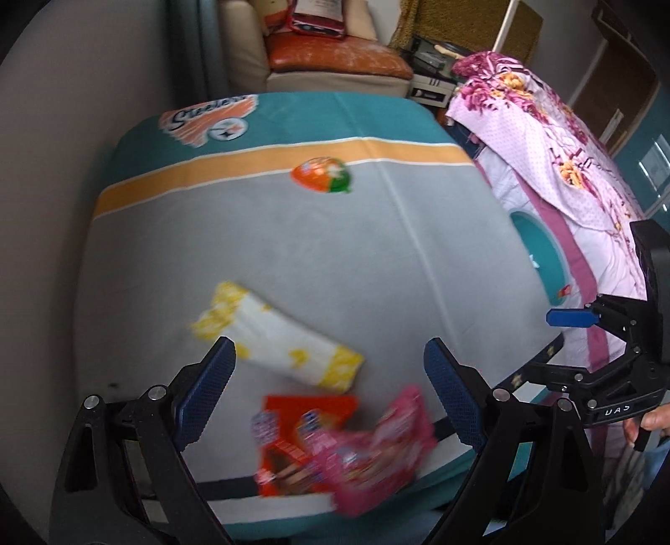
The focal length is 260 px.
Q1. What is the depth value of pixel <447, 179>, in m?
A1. 0.334 m

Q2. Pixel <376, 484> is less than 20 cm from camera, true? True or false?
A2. true

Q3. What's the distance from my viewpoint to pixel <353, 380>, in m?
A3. 0.203 m

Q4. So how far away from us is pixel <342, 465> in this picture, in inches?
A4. 4.8 in

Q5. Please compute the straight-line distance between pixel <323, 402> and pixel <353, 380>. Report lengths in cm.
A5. 4.7 cm

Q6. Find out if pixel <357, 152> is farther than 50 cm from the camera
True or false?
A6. false

